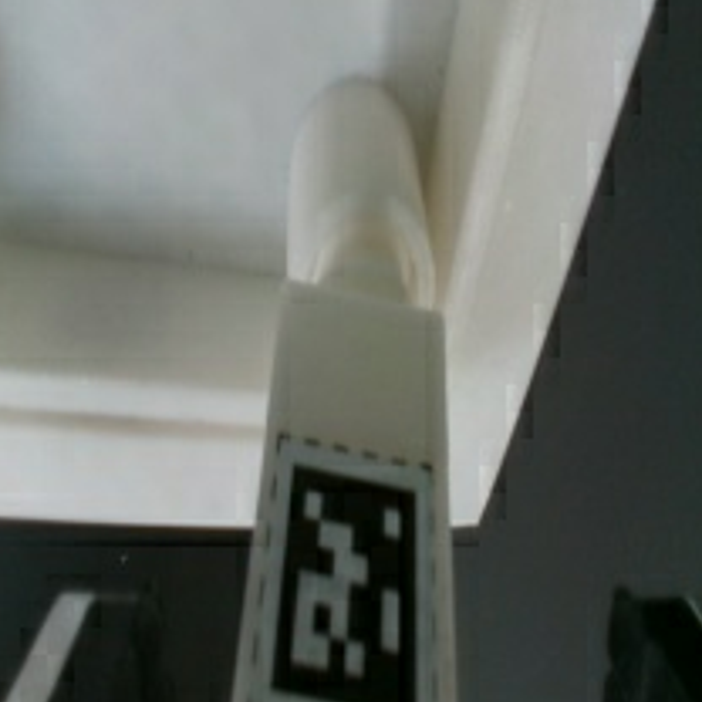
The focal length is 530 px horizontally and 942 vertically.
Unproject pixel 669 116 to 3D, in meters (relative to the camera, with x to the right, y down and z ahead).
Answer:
(0.084, -0.035, 0.141)

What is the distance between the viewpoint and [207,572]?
204mm

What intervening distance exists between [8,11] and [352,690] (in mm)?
107

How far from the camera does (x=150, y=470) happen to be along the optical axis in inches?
5.42

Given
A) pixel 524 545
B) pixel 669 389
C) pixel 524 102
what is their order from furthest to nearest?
pixel 524 545 > pixel 669 389 > pixel 524 102

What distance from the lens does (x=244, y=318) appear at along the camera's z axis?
0.14 metres

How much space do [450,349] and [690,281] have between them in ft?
0.29

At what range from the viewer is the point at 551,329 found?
170mm

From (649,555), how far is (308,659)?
20.2 centimetres

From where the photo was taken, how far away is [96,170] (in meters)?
0.13

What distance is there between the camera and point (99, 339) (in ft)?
0.43

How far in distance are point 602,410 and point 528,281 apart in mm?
82

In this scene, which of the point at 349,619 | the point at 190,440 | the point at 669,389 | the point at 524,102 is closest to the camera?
the point at 349,619

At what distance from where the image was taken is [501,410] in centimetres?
13.9

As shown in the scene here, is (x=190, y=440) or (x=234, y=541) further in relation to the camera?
(x=234, y=541)

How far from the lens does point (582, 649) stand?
10.13 inches

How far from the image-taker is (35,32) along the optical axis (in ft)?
0.38

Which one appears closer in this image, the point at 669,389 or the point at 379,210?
the point at 379,210

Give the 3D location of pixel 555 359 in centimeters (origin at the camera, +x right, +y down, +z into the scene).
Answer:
(6.7, 0.2, 17.5)

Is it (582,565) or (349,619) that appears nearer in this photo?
(349,619)

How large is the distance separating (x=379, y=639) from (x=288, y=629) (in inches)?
0.54

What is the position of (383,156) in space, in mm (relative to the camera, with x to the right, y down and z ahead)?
(7, -24, 117)
